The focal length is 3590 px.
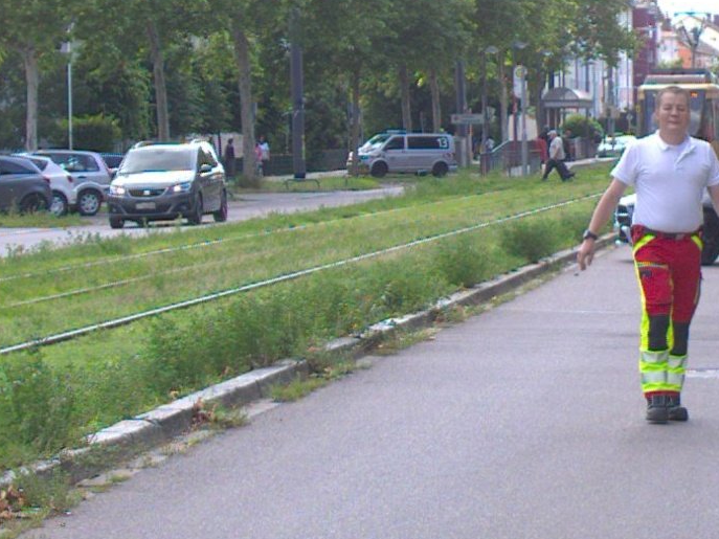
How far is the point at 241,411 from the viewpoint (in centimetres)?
1819

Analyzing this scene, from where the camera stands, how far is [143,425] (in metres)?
17.1

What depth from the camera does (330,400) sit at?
19.9 metres

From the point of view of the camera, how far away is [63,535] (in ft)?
43.2

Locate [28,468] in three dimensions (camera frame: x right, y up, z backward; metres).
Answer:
(-1.34, -0.80, -14.58)

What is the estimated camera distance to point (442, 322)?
27295 millimetres

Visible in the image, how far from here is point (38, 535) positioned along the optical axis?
42.8 ft

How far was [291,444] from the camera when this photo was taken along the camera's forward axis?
17240mm

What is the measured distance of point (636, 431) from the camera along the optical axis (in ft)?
59.8

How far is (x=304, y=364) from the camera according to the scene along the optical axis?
2102cm
